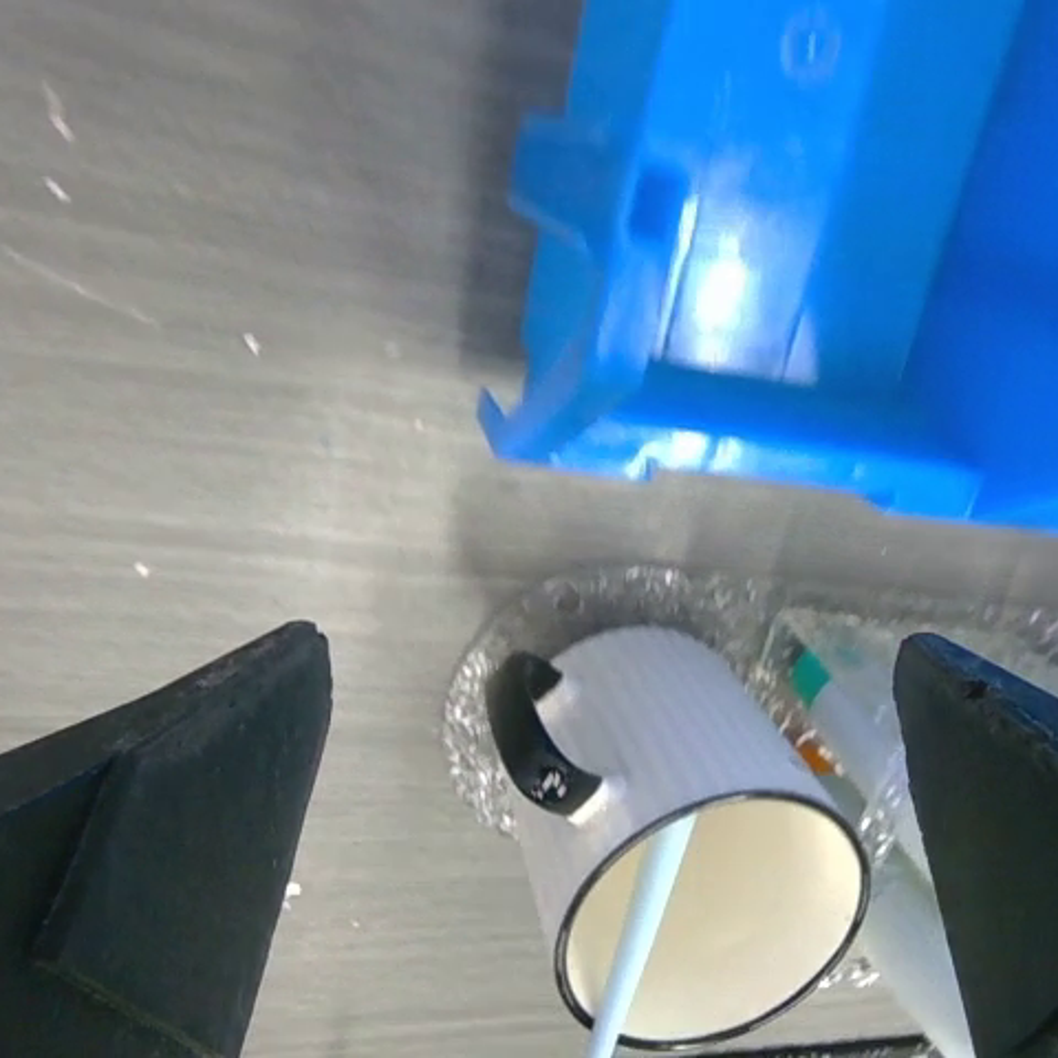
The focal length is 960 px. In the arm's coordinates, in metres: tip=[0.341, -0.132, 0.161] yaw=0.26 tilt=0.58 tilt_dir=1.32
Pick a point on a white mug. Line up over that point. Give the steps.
White mug: pixel (642, 743)
Where the gripper would land: (465, 421)
Offset right in the image ~ 0.030 m
Offset up in the image ~ -0.070 m
Image right, in the arm's axes = (cos(yaw), sin(yaw)) = (cos(0.26), sin(0.26)) = (0.966, 0.257)
Image up, in the arm's axes = (-sin(yaw), cos(yaw)) = (-0.257, 0.966)
Move = offset right * image right + offset up * image up = 0.030 * (0.966, 0.257) + (-0.070) * (-0.257, 0.966) = (0.047, -0.060) m
Target = tip + move = (0.341, -0.132) + (0.047, -0.060) = (0.388, -0.192) m
Length of the move = sqrt(0.047**2 + (-0.060)**2) = 0.076 m
Lined up already (within 0.02 m)? 0.076 >= 0.02, so no
